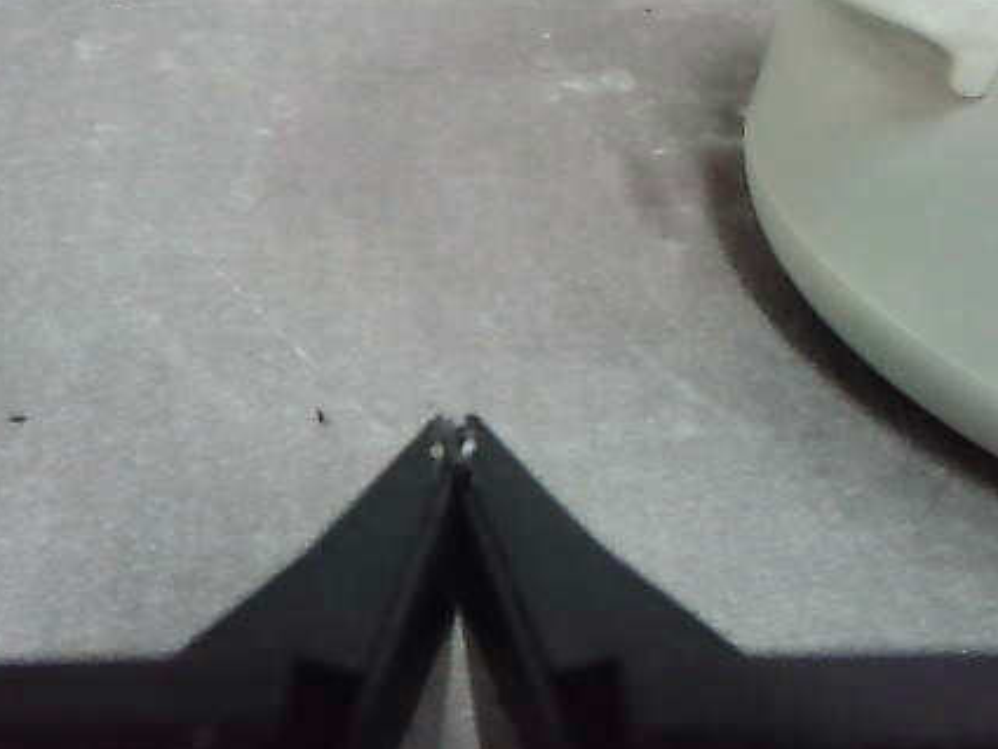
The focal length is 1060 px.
Operator check: the pot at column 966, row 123 left or right of TCP? -> Right.
How far does the TCP still need to travel forward to reach the level of the pot? No need to be exact. Write numbers in words. -> One hundred fourteen millimetres.
